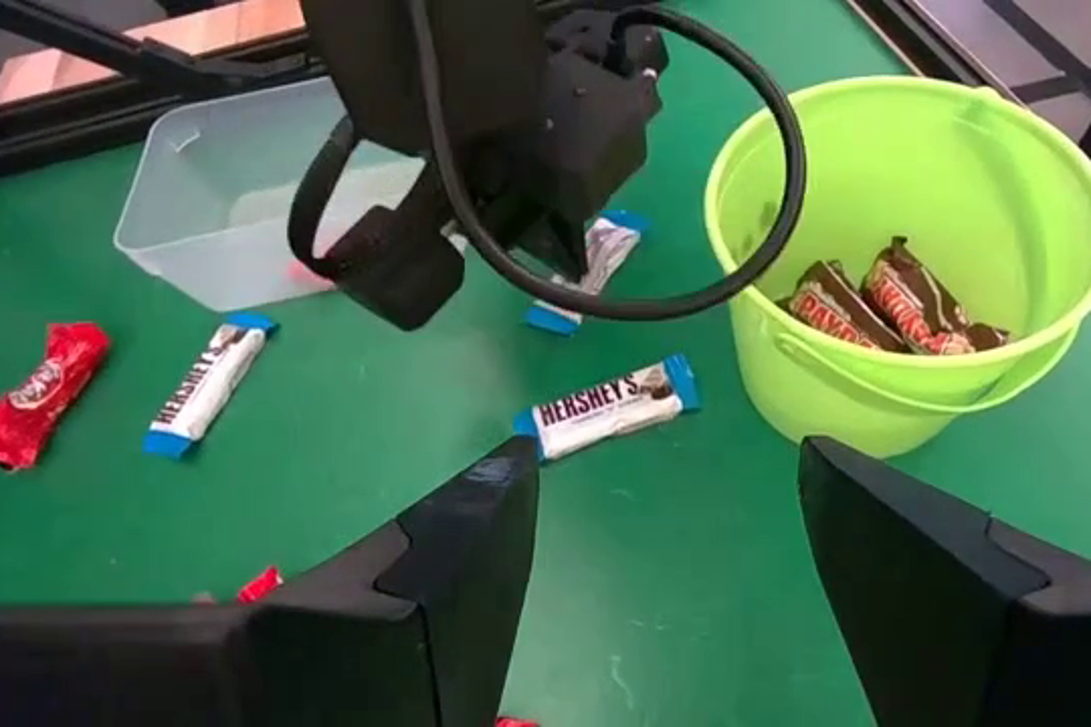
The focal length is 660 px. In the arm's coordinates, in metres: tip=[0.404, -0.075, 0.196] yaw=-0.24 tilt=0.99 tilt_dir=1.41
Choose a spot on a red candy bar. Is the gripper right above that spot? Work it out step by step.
Red candy bar: at (17, 427)
Where the gripper would land: (709, 686)
Offset right in the image ~ -0.362 m
Offset up in the image ~ 0.128 m
Image right, in the arm's axes = (cos(yaw), sin(yaw)) = (cos(-0.24), sin(-0.24)) = (0.971, -0.238)
Image up, in the arm's axes = (-sin(yaw), cos(yaw)) = (0.238, 0.971)
Move = offset right * image right + offset up * image up = -0.362 * (0.971, -0.238) + 0.128 * (0.238, 0.971) = (-0.321, 0.210) m
Target = tip + move = (0.404, -0.075) + (-0.321, 0.210) = (0.083, 0.135) m
Distance to move = sqrt((-0.321)**2 + 0.210**2) = 0.384 m
Lined up (within 0.02 m)? 0.384 >= 0.02, so no
